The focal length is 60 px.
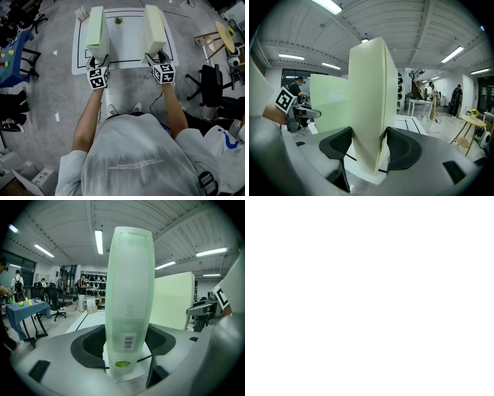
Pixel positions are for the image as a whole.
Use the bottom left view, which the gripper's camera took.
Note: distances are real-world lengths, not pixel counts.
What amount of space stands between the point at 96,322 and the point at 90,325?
0.052 metres

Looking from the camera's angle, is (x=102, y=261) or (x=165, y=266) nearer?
(x=165, y=266)

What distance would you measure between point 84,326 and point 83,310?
2587 millimetres

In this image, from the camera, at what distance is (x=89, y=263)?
3170 mm

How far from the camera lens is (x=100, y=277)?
2.856m

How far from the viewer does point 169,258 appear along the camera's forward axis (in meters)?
2.127

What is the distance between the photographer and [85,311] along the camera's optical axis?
19.59 inches

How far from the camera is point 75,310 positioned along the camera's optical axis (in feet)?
7.302

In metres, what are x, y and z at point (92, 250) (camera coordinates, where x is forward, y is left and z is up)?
(2.075, 1.433, 2.155)

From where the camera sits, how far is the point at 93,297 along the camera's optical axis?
2392mm

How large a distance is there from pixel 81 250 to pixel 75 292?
2009 mm

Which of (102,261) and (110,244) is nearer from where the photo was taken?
(110,244)

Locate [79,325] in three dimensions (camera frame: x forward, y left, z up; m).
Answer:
(0.291, 0.273, -0.179)

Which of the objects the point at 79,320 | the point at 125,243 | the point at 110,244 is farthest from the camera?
the point at 110,244

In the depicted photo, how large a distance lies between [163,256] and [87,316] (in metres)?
3.521

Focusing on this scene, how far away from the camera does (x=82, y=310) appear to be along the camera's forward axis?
2247mm

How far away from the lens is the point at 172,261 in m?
1.813
